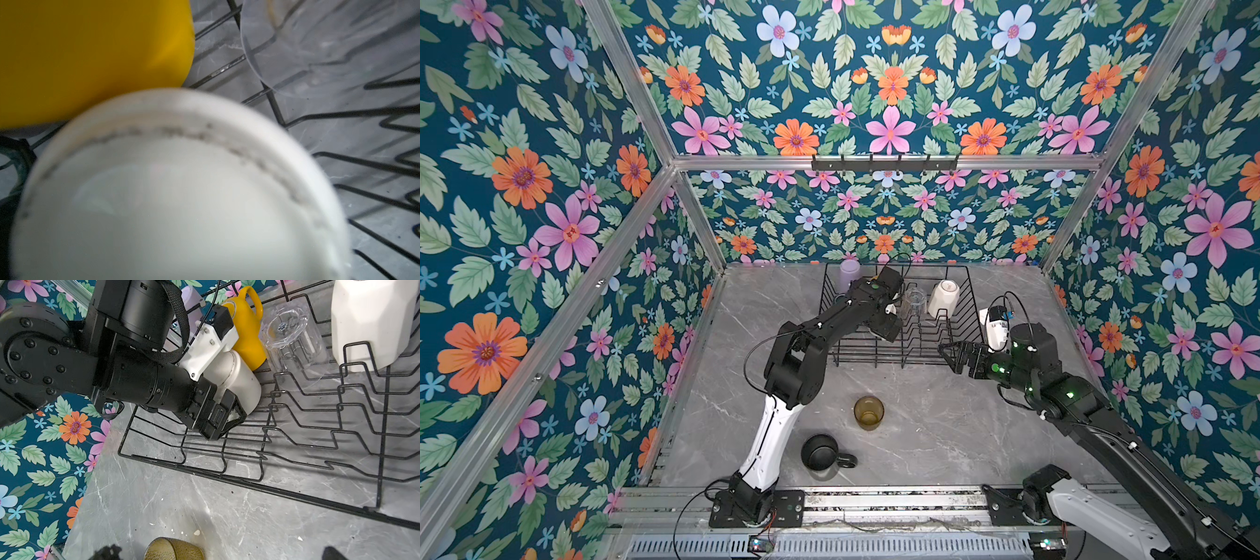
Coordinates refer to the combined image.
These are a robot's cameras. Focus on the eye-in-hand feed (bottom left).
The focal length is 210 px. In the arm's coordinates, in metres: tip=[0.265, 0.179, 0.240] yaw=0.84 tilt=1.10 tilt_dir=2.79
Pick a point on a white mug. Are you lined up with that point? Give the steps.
White mug: at (239, 381)
Spot straight below the gripper: (321, 559)
Offset right in the image ≈ -0.043 m
Offset up in the image ≈ 0.220 m
Image right, in the arm's axes = (cos(yaw), sin(yaw)) = (cos(0.84), sin(0.84)) = (0.667, 0.745)
Image up, in the arm's axes = (-sin(yaw), cos(yaw)) = (-0.745, 0.667)
Move = offset right × image right + offset up × image up = -0.043 × (0.667, 0.745) + 0.220 × (-0.745, 0.667) = (-0.193, 0.115) m
Target = tip + move = (0.265, 0.179) + (-0.193, 0.115) = (0.072, 0.294) m
Length of the move = √((-0.193)² + 0.115²) = 0.225 m
Lined up (within 0.02 m)? 0.225 ≥ 0.02, so no
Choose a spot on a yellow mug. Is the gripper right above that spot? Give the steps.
Yellow mug: at (248, 332)
Spot straight below the gripper: (321, 559)
Offset right in the image ≈ -0.016 m
Offset up in the image ≈ 0.295 m
Image right, in the arm's axes = (cos(yaw), sin(yaw)) = (cos(0.84), sin(0.84)) = (0.667, 0.745)
Image up, in the arm's axes = (-sin(yaw), cos(yaw)) = (-0.745, 0.667)
Move = offset right × image right + offset up × image up = -0.016 × (0.667, 0.745) + 0.295 × (-0.745, 0.667) = (-0.230, 0.185) m
Target = tip + move = (0.265, 0.179) + (-0.230, 0.185) = (0.035, 0.364) m
Length of the move = √((-0.230)² + 0.185²) = 0.295 m
Lined up (within 0.02 m)? 0.295 ≥ 0.02, so no
